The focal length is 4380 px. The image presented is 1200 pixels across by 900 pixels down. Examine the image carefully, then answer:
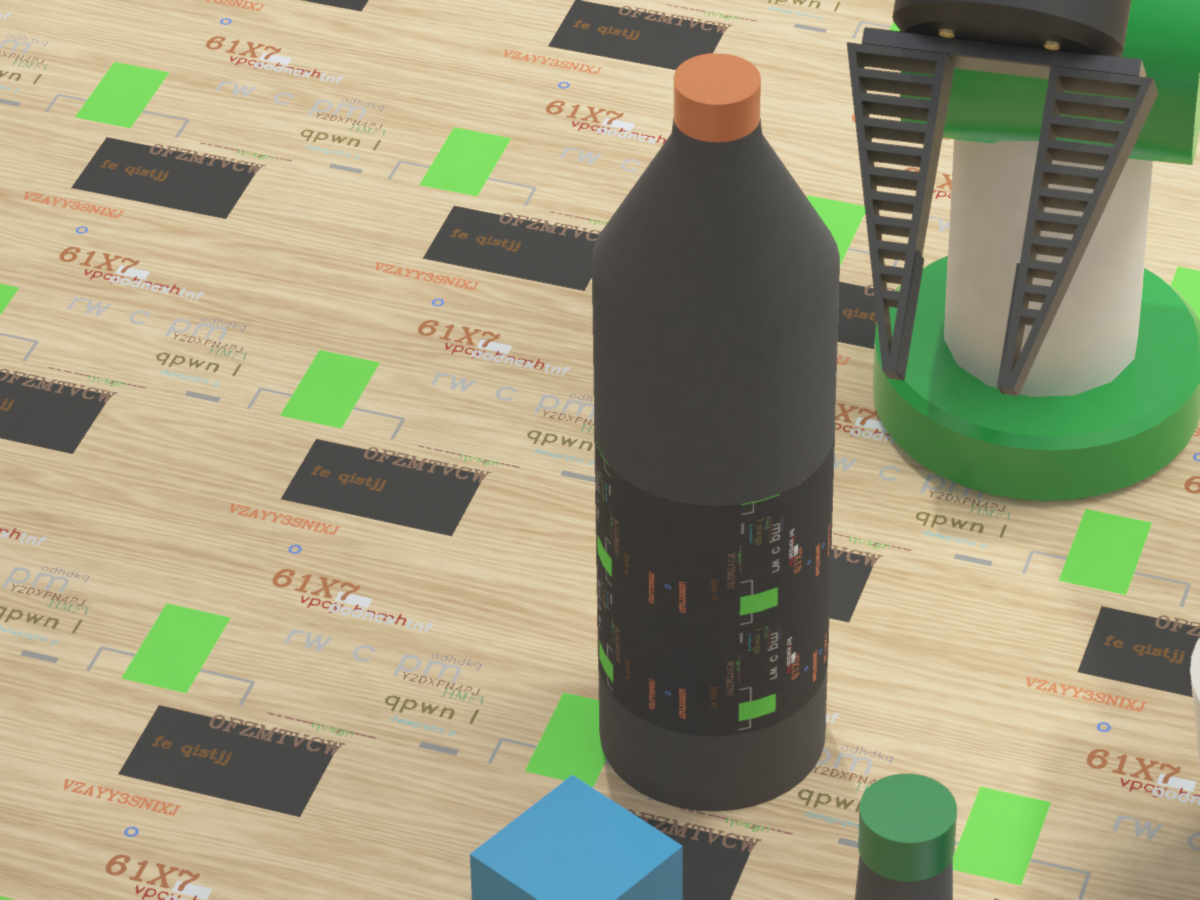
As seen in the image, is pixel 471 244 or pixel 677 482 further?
pixel 471 244

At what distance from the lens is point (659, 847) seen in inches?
62.18

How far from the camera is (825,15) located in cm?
206.7

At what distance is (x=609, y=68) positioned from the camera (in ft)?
6.682

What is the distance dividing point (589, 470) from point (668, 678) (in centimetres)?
20.9

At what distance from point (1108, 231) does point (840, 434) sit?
0.156m

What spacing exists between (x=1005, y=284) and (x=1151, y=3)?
0.151m

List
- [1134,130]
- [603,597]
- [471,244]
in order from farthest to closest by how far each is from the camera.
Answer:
[471,244]
[603,597]
[1134,130]

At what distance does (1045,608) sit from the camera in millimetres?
1753

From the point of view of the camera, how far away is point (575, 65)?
2039 mm

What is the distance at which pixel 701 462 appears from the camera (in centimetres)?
155.5

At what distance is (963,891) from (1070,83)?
368 mm

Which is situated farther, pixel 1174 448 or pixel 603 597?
pixel 1174 448

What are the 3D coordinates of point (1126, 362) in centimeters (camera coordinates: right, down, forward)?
(21.7, -3.6, 181.1)

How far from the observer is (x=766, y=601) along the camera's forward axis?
160.4cm

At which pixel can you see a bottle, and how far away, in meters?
(714, 458), 1.553 meters

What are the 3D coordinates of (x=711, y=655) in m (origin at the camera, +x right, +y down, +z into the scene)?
(0.041, 0.076, 1.616)

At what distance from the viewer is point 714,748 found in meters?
1.647
